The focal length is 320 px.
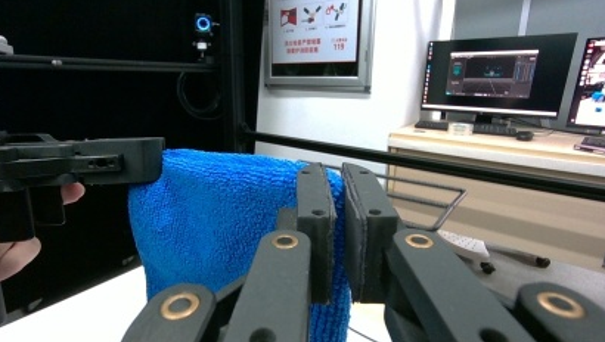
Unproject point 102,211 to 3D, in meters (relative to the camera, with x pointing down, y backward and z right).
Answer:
(0.180, -1.412, -0.887)

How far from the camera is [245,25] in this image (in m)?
1.479

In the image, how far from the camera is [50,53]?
107.6 cm

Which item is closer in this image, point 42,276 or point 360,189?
point 360,189

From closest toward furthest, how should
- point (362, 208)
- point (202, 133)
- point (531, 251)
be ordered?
point (362, 208), point (531, 251), point (202, 133)

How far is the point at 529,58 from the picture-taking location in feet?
4.642

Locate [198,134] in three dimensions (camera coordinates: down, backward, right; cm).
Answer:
(-18.3, -162.0, -52.6)

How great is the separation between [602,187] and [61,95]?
5.562 ft

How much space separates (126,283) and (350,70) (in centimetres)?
124.1

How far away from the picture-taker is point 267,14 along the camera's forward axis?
5.508 feet

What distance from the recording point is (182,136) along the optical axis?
5.082 feet

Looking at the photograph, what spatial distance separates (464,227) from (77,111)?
5.293 feet

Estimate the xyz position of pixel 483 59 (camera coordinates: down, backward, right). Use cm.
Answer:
(-53.5, -152.4, 86.8)

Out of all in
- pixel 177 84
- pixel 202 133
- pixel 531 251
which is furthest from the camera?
pixel 202 133

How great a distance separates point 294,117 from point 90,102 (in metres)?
0.916

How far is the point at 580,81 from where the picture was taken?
1.295 metres

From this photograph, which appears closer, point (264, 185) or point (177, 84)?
point (264, 185)

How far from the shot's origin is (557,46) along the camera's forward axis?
134.9cm

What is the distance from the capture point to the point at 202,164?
16.4 cm

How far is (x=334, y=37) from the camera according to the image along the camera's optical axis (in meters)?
1.481

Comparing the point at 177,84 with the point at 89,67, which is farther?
the point at 177,84

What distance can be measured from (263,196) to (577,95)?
1675mm

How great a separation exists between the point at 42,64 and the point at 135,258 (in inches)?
38.36
